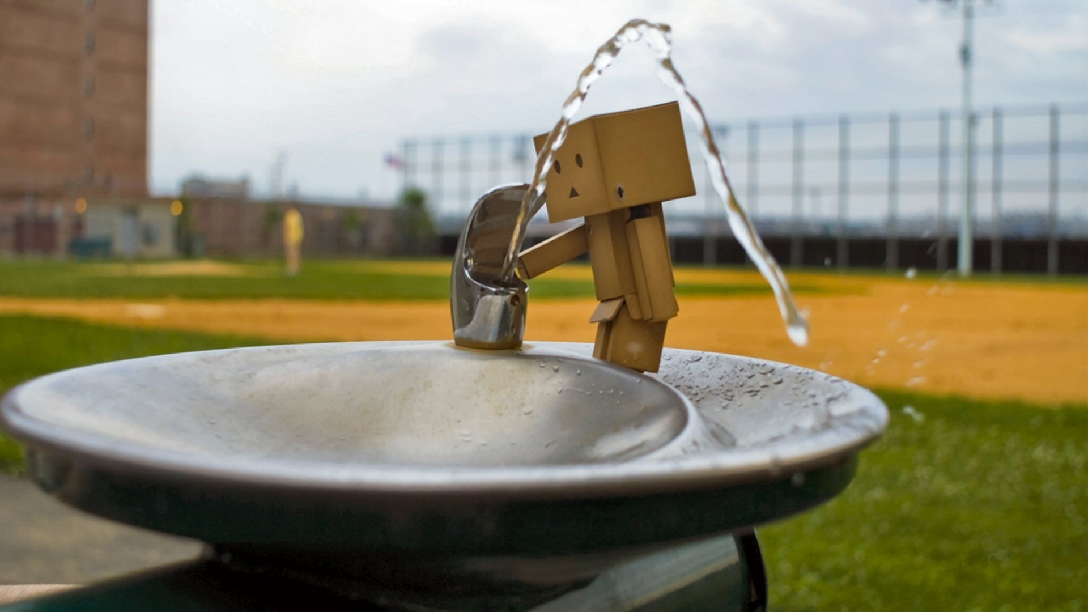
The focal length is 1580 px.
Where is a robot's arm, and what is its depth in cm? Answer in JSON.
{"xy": [652, 264], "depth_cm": 76.9}
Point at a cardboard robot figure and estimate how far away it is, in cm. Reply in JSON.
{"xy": [620, 224], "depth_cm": 77.8}
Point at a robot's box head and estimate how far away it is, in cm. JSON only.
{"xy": [618, 162], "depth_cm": 75.4}
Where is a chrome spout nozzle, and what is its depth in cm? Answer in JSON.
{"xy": [484, 276], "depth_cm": 80.5}
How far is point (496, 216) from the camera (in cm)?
81.0
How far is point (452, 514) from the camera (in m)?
0.552
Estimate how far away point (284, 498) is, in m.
0.551
